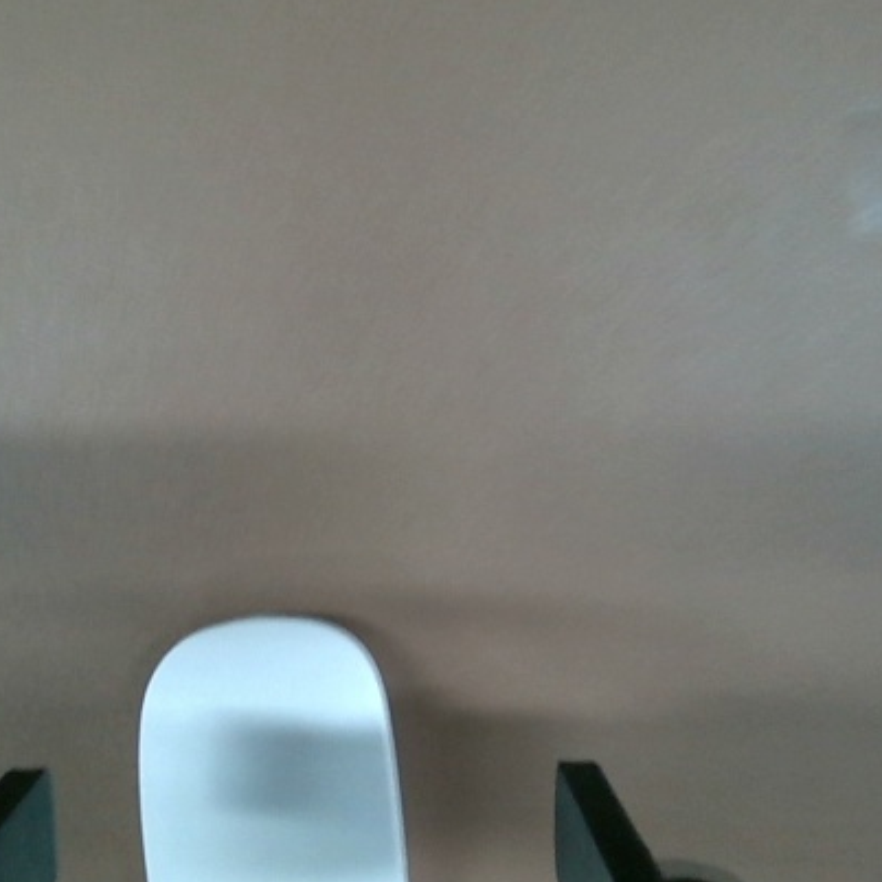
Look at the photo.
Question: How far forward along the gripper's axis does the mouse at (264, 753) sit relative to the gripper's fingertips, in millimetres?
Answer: approx. 29mm

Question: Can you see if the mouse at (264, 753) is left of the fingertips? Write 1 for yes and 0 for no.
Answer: 1

